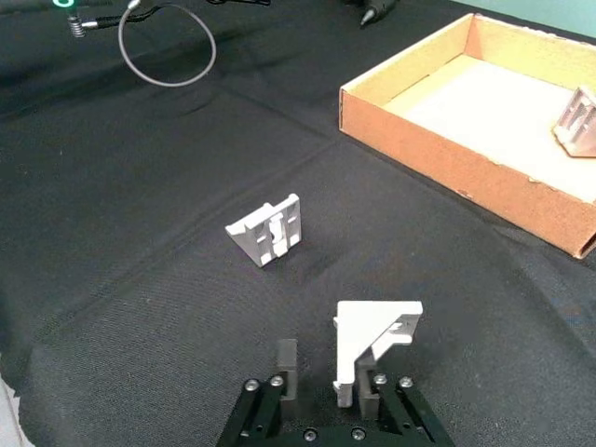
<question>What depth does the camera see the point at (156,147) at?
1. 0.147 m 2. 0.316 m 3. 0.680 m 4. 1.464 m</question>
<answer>2</answer>
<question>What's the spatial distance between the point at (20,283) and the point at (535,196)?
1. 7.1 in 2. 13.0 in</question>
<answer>2</answer>
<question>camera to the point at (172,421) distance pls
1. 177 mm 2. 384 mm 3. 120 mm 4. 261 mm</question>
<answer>1</answer>
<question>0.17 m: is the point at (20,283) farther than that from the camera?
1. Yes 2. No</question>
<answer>1</answer>
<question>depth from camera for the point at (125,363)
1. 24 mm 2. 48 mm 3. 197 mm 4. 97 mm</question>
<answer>3</answer>
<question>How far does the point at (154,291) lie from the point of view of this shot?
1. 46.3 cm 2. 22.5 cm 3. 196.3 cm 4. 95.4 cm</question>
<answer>2</answer>
